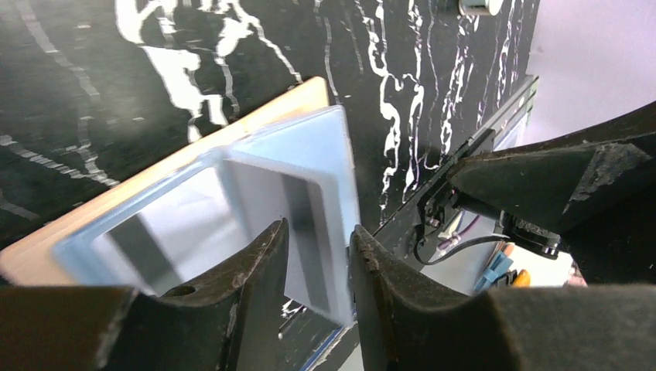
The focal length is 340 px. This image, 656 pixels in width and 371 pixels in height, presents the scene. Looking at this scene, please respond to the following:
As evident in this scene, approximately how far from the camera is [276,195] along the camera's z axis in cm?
14.5

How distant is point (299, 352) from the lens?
0.894ft

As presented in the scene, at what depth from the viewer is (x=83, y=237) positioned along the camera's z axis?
0.393ft

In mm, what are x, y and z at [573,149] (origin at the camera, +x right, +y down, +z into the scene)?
(103, -16, 135)

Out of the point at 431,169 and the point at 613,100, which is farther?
the point at 613,100

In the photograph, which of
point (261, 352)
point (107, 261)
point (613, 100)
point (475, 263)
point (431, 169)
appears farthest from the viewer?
point (475, 263)

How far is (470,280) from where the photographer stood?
0.68 m

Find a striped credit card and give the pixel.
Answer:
(298, 224)

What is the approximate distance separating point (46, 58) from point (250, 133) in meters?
0.08

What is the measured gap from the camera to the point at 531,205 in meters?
0.16

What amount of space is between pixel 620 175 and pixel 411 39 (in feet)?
0.54

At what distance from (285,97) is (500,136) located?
0.44 meters

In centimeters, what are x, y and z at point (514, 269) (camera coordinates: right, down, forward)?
(45.4, 19.0, 78.2)

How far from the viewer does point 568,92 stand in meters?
0.54

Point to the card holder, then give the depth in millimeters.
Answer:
(302,147), 174 millimeters

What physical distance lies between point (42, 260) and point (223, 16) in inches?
4.53

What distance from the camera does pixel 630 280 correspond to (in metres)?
0.14

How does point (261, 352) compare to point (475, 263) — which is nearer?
point (261, 352)

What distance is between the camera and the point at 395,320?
0.06 metres
